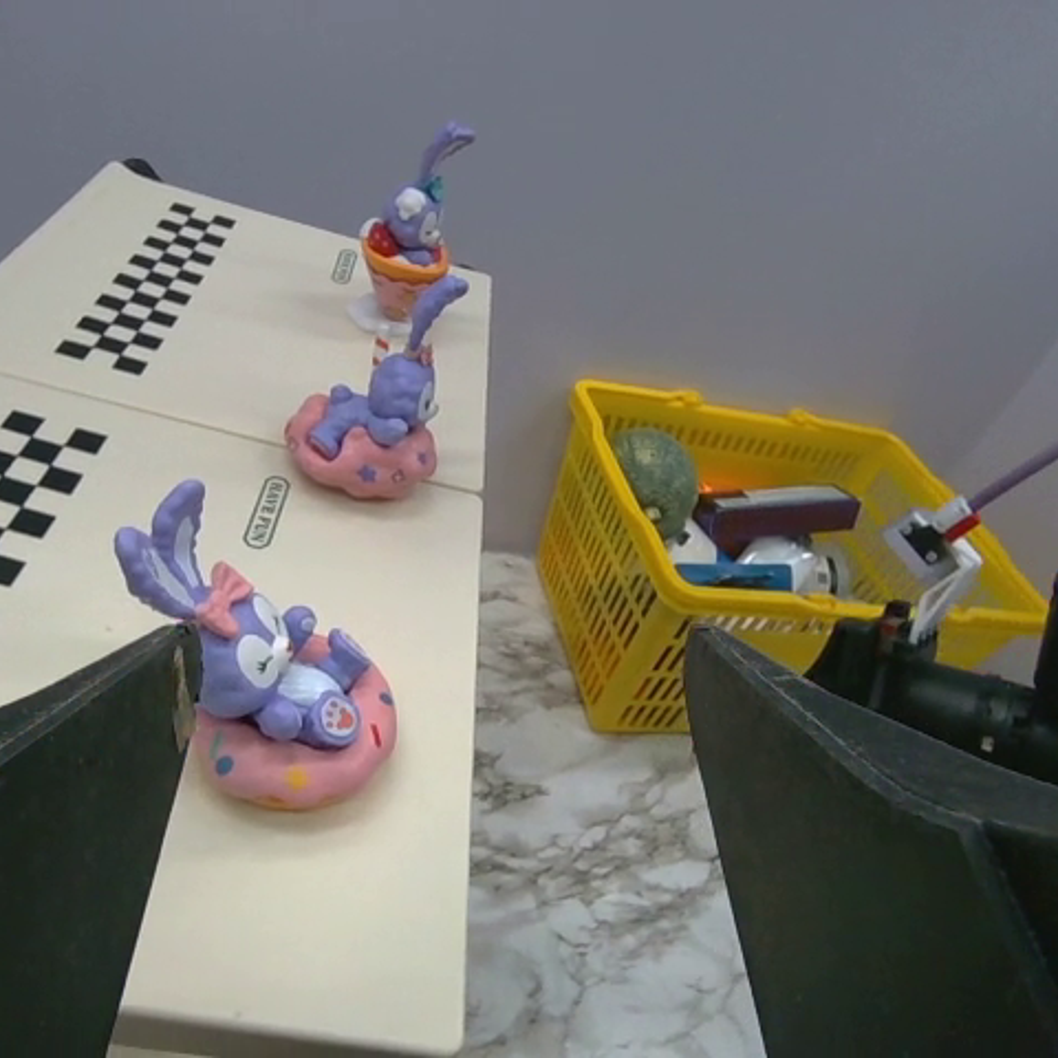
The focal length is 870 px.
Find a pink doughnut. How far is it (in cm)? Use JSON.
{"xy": [289, 776], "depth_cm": 24.2}
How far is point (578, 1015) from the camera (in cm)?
66.2
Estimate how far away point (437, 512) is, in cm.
37.3
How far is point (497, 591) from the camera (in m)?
0.991
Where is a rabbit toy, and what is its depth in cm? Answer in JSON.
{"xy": [296, 699], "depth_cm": 24.8}
